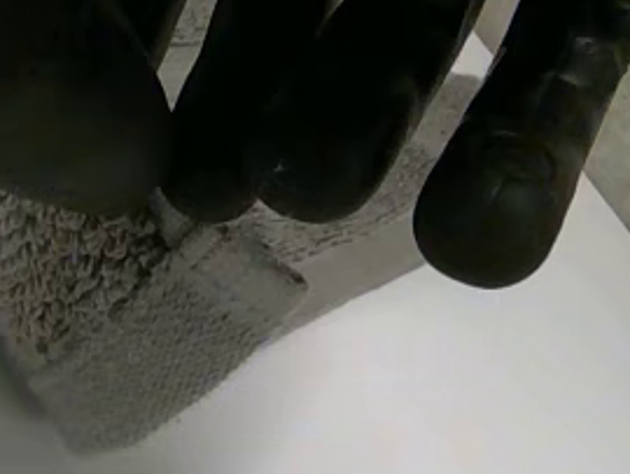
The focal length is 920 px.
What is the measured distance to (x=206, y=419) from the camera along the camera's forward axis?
0.22m

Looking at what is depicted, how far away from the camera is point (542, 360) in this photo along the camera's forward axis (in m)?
0.39

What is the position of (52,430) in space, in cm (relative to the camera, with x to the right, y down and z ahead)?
(-5.3, 3.9, 17.9)

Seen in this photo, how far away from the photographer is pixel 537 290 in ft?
1.46

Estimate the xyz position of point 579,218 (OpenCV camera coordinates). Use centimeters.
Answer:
(15.6, -1.0, 57.6)

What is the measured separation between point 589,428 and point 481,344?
0.215ft

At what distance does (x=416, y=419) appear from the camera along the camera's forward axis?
29.0 cm

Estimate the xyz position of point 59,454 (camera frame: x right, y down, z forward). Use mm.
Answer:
(-51, 43, 177)

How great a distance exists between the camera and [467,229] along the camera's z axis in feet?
0.36

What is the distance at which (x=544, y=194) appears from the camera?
11.1cm

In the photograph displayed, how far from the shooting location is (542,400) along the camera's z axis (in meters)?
0.37

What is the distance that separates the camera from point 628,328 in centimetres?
51.3

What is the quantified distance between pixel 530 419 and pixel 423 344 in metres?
0.06

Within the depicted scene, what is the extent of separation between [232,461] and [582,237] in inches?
15.10

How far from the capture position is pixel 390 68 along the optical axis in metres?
0.12
